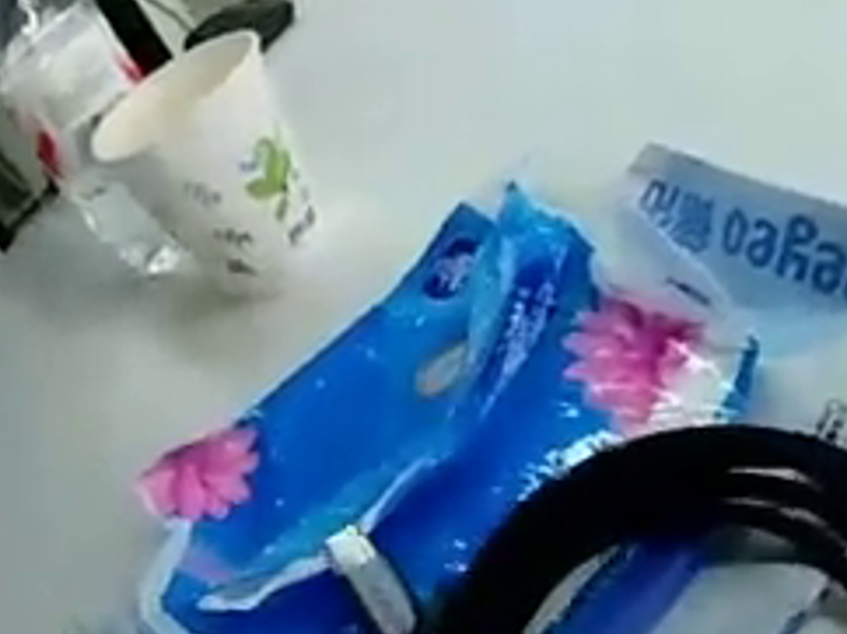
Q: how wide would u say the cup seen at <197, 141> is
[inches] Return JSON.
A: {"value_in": 2.2}
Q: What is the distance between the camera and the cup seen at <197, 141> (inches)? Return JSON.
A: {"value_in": 8.7}
